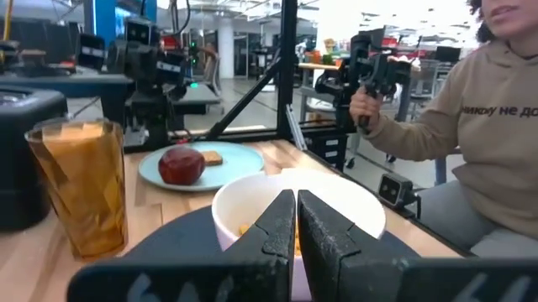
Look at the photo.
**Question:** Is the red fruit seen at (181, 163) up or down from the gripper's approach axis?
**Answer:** Down.

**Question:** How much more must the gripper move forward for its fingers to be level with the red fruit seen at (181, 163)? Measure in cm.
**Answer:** About 35.8 centimetres.

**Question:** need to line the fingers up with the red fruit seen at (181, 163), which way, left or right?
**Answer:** Left.

